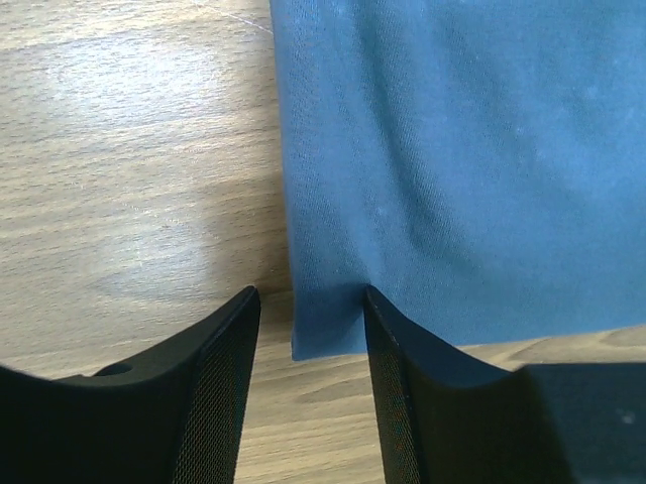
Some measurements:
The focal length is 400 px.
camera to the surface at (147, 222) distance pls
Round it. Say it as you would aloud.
Fourteen centimetres
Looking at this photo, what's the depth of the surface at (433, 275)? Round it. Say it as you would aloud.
Sixteen centimetres
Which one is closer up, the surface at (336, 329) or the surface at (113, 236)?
The surface at (113, 236)
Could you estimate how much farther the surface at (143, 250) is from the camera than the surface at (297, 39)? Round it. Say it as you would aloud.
Two centimetres
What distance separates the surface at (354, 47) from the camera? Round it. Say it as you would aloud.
Twelve centimetres
